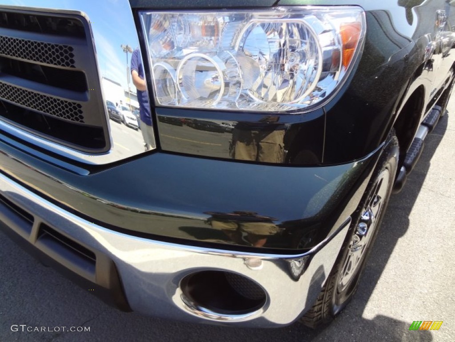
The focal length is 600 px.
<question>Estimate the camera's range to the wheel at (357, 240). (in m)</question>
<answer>1.93m.</answer>
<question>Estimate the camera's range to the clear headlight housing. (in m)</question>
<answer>1.52m.</answer>
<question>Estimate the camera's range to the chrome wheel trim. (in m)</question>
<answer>1.96m.</answer>
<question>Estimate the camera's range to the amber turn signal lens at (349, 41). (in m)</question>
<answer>1.49m.</answer>
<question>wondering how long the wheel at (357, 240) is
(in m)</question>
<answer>0.65m.</answer>
